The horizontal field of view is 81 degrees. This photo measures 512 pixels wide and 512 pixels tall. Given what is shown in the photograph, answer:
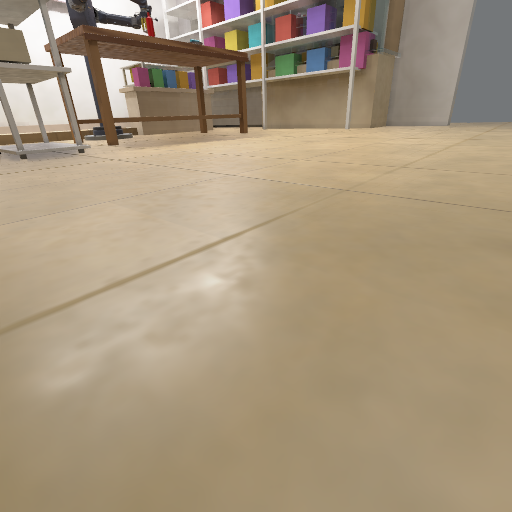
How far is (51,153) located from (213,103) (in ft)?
14.777

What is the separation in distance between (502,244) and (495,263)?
8.2 cm

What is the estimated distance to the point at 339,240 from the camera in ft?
1.632

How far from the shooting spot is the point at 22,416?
21.8cm

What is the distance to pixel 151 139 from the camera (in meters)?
3.266

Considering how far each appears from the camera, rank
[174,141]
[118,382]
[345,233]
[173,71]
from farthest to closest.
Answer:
1. [173,71]
2. [174,141]
3. [345,233]
4. [118,382]

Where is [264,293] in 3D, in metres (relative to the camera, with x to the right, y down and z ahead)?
(0.010, 0.044, 0.357)

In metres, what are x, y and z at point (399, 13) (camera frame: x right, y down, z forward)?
(1.738, -2.937, 3.645)

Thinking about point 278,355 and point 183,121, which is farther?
point 183,121

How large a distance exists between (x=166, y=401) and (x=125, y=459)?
1.73 inches

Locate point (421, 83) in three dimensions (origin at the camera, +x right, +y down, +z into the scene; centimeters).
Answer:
(206.2, -214.9, 375.0)

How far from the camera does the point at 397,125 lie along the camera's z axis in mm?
4082

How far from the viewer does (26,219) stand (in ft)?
2.198

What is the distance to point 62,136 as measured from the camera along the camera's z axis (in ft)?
11.988

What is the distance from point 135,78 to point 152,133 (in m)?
0.704

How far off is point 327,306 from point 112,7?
693.3cm

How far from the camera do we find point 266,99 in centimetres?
445.0

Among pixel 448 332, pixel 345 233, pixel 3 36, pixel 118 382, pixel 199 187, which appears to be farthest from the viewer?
pixel 3 36

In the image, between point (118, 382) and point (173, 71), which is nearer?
point (118, 382)

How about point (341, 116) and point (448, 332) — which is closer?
point (448, 332)

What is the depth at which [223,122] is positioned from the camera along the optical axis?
596.2 cm

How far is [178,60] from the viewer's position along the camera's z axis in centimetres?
345.4

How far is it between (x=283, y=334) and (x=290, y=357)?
0.101 feet
